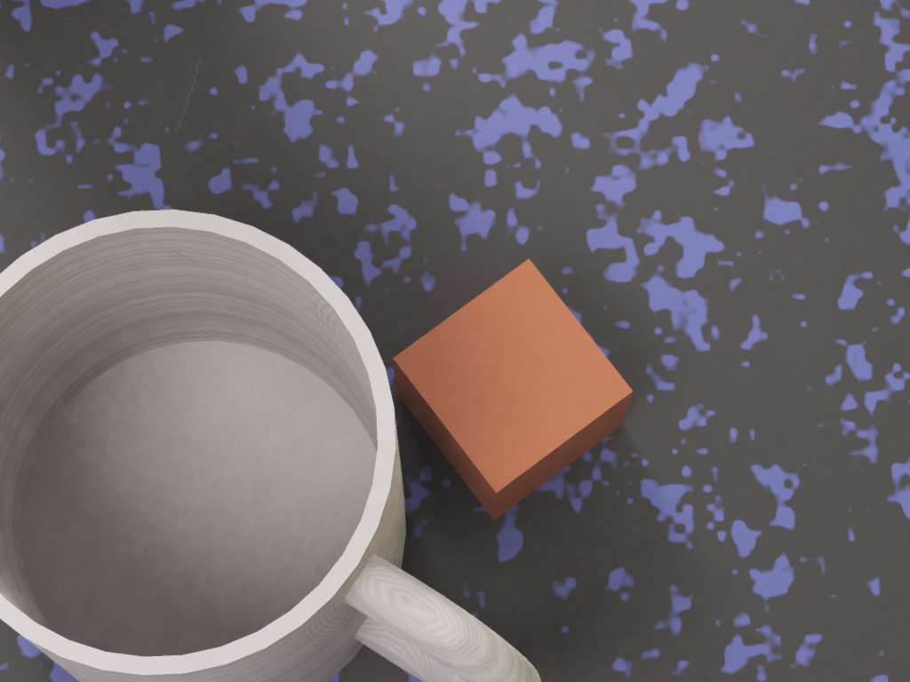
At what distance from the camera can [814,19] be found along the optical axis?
23.06 inches

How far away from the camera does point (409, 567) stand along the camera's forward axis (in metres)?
0.561

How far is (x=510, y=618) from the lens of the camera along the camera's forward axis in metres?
0.558

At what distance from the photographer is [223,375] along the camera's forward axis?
0.565 metres

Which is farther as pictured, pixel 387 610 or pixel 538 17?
pixel 538 17

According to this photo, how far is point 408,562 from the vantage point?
0.561 meters

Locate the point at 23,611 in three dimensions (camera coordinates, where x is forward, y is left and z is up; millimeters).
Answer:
(500, 76, -48)

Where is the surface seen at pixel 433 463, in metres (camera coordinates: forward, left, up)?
(0.565, 0.004, -0.025)

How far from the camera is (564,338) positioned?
0.538 meters

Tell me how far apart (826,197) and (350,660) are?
13.5 cm

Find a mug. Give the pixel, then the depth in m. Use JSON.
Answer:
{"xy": [207, 467], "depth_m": 0.561}

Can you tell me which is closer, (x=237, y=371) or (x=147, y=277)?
(x=147, y=277)

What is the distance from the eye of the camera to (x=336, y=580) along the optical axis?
18.43 inches

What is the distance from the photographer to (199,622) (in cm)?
55.4

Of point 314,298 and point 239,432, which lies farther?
point 239,432

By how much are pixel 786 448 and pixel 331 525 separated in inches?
3.63

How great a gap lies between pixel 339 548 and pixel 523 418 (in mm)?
50

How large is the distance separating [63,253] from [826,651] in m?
0.175
